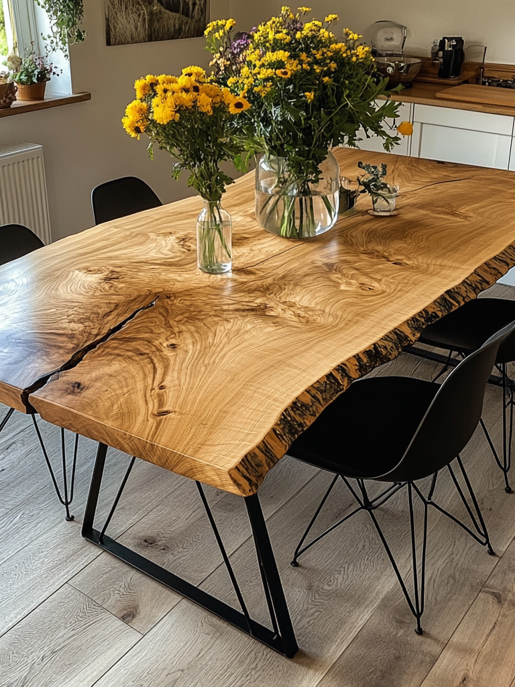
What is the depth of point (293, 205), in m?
2.379
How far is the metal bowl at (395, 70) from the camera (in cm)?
434.8
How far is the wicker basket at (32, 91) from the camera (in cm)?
374.2
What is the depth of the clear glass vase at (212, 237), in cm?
213.5
